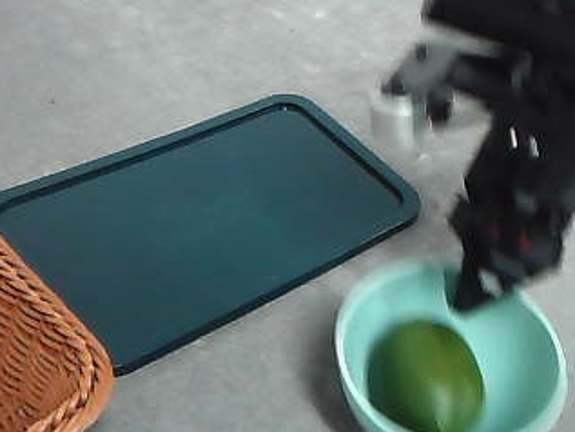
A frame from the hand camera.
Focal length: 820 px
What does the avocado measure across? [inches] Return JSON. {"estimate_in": 2.6}
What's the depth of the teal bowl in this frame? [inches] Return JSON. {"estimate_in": 17.7}
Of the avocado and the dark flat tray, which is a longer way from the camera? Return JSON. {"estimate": "dark flat tray"}
